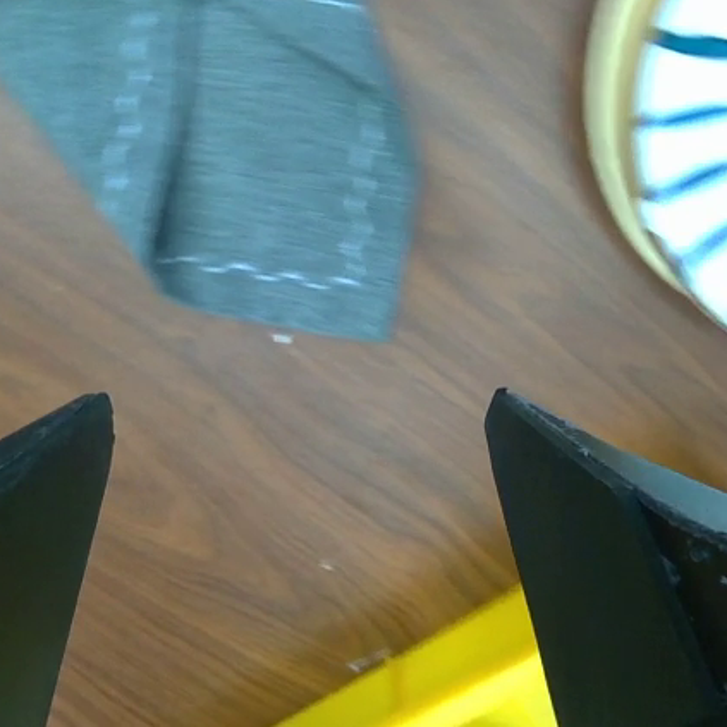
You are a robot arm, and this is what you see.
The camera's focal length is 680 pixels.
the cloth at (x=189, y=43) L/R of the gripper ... Left
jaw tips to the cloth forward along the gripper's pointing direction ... 19 centimetres
